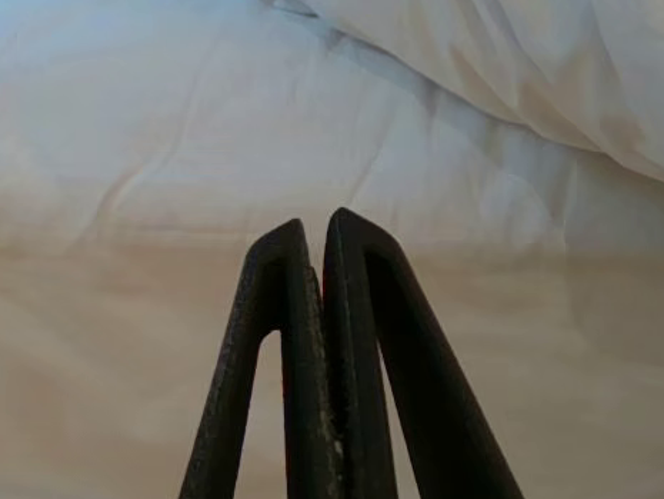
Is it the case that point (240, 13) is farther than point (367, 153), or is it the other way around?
point (240, 13)

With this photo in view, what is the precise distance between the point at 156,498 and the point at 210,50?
0.218 metres

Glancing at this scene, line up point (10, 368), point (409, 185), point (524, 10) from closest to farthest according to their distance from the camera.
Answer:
point (524, 10)
point (409, 185)
point (10, 368)

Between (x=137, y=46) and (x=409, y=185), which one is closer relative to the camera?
(x=409, y=185)

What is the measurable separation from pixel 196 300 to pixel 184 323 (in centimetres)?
1.3

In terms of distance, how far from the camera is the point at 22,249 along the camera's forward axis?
0.393 meters

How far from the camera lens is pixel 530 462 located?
0.432 metres

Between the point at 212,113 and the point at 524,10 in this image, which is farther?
the point at 212,113

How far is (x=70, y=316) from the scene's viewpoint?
0.405 metres

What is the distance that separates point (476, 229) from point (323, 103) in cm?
8.6

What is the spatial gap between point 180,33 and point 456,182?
0.152 metres

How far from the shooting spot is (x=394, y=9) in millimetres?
384

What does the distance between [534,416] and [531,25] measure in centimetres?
17.4

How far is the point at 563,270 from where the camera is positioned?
15.29 inches

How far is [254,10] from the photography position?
451 mm

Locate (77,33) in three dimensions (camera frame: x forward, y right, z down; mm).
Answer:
(441, -123, -104)

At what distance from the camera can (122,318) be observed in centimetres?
40.3

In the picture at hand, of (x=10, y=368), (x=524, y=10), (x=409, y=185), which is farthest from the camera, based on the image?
(x=10, y=368)

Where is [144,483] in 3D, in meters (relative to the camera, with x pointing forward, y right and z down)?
(0.448, -0.093, 0.115)

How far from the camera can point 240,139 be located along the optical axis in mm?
398

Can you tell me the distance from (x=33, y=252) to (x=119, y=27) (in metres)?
0.123

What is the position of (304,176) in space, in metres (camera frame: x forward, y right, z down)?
(0.389, -0.012, -0.030)

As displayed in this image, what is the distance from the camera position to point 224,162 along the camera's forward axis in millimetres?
392
